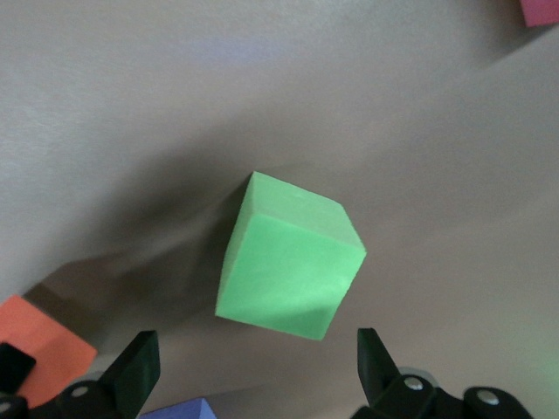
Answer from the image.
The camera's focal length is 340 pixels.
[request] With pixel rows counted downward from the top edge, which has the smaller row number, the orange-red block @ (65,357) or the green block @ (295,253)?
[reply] the green block
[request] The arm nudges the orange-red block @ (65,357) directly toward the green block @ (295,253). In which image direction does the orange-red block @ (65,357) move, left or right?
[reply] right
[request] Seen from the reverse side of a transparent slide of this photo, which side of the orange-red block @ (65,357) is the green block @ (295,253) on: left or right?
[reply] left
